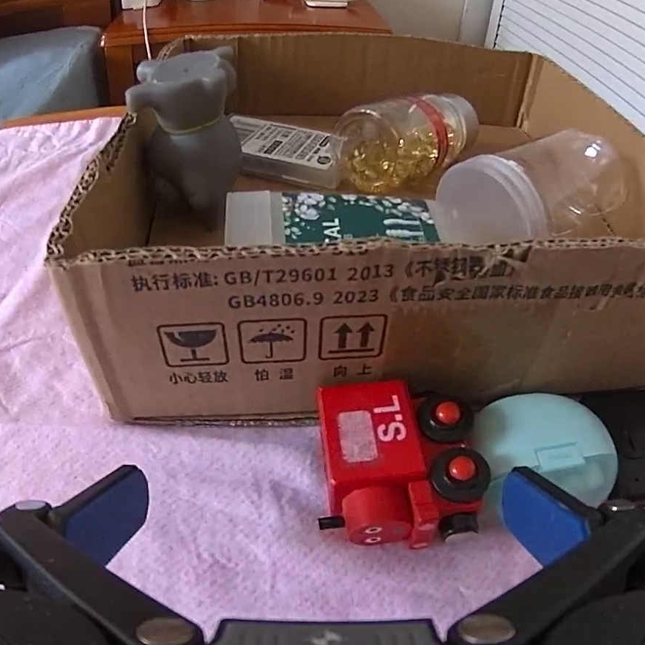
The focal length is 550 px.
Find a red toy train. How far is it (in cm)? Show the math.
Location: (403, 469)
Edge pixels: (325, 465), (487, 463)
Size in the image = √((487 - 325)² + (465 - 463)²) = 162 px
Actual size ≈ 4.9 cm
Depth = focal length · actual size / size in the image = 550 · 4.9 / 162 = 16.6 cm
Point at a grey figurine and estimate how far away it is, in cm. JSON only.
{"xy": [191, 148], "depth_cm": 21.3}
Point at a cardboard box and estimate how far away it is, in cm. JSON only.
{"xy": [187, 327], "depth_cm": 15.4}
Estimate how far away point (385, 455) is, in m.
0.159
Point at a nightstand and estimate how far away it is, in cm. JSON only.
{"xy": [231, 13], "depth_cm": 78.9}
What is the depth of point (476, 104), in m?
0.353
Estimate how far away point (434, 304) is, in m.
0.158
